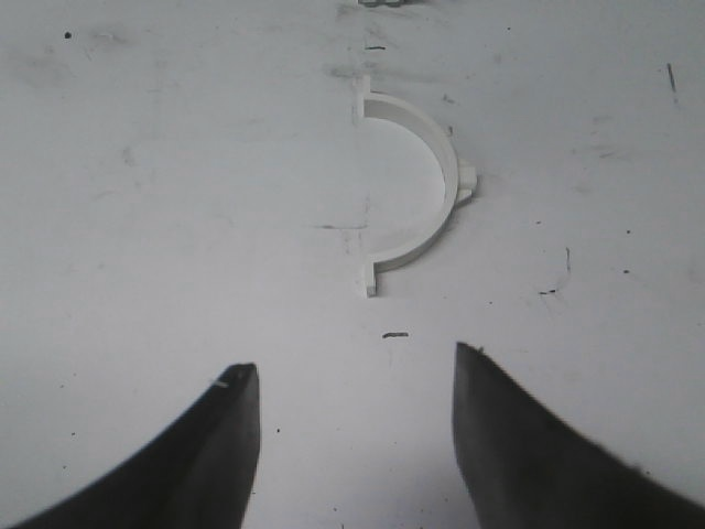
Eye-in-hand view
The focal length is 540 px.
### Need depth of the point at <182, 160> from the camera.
about 37.5cm

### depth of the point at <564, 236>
about 34.8cm

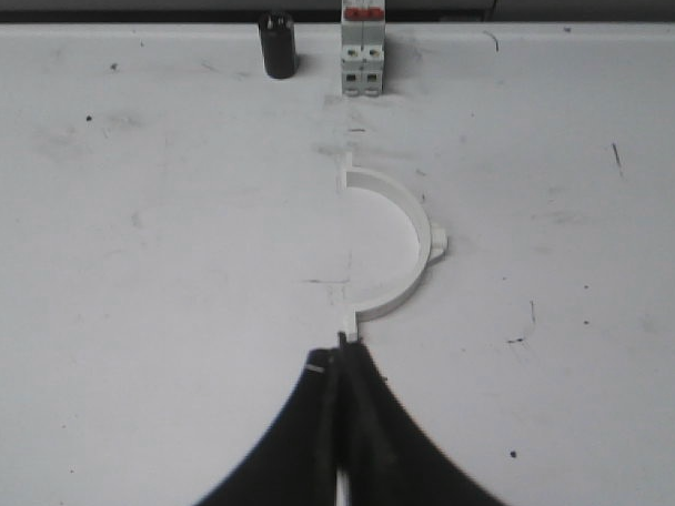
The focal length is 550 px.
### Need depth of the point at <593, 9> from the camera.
about 51.1cm

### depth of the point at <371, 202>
about 42.6cm

